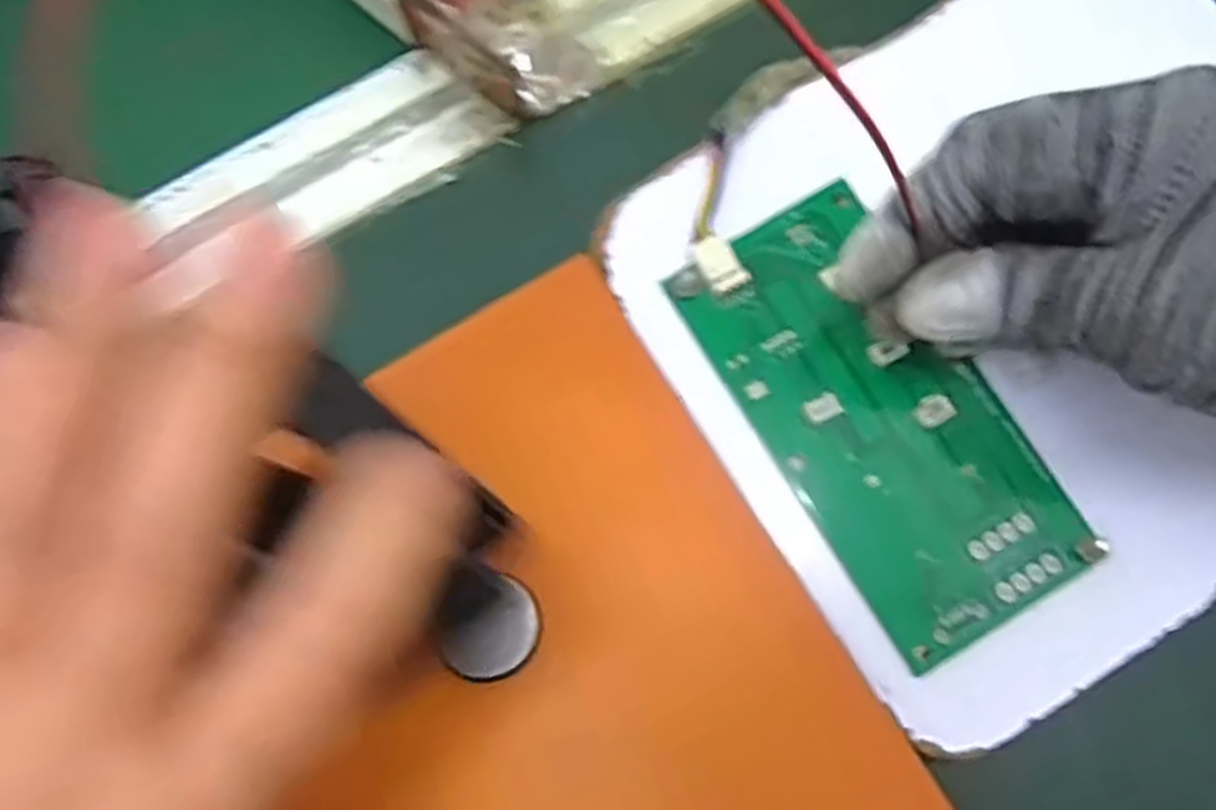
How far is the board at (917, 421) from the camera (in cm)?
28.4
